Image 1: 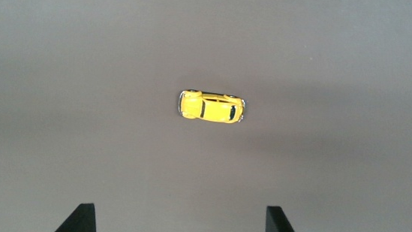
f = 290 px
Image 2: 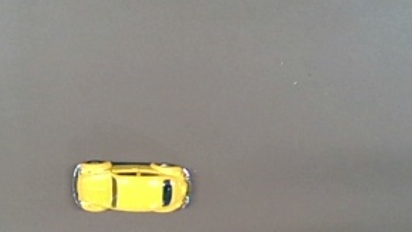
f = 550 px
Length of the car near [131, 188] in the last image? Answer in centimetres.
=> 11.3
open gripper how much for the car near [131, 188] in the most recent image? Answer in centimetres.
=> 4.6
